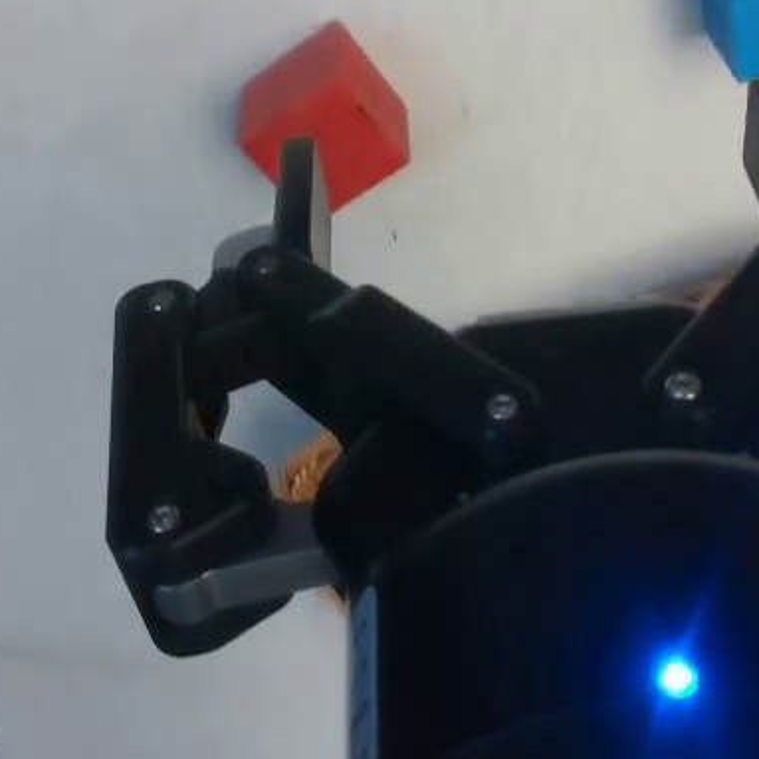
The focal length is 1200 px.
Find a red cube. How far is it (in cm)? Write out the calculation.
Position in the image: (324, 90)
Endpoints: (277, 62), (368, 187)
Apparent span = sqrt((368 - 277)^2 + (187 - 62)^2) = 155 px
Actual span ≈ 6.4 cm
Depth = focal length * actual span / apparent span = 1200 * 6.4 / 155 = 49.5 cm
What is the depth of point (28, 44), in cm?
48.9
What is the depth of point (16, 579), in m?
0.674
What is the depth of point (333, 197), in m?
0.477
